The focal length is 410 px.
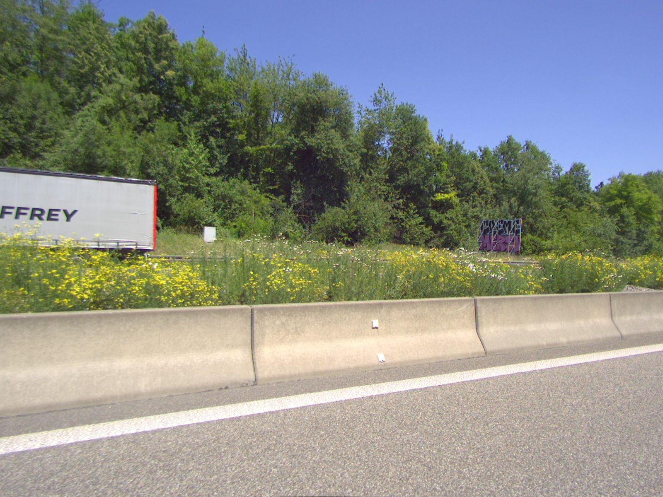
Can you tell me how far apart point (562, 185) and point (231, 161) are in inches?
2008

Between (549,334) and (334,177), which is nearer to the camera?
(549,334)

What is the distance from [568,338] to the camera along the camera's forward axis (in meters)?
7.00

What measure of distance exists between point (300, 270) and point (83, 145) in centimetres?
2800

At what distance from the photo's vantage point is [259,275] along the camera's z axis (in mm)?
5830

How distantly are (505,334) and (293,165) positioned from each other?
125ft

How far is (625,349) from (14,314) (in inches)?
325

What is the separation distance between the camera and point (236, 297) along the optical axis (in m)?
5.54

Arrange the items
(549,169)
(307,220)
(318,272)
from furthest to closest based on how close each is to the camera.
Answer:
(549,169) > (307,220) > (318,272)

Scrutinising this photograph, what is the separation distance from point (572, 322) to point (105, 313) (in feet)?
24.2

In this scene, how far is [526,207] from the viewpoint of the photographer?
170 ft

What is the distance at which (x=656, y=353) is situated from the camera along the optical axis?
6425 mm

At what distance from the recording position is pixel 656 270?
34.6 feet

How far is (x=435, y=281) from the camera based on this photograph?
6527 millimetres

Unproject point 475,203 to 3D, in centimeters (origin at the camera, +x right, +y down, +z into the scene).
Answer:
(1825, -545, 5231)

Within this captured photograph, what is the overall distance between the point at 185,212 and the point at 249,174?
20.9 metres

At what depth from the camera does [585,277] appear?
8795 millimetres

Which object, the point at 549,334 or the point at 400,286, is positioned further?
the point at 549,334

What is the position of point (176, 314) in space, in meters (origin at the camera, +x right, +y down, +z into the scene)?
(-1.64, 0.67, 4.27)

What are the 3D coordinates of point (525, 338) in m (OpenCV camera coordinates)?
(3.08, 1.38, 6.55)

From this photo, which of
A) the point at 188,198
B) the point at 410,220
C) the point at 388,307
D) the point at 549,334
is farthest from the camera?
the point at 410,220

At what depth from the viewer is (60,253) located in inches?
166

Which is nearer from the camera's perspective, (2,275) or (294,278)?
(2,275)
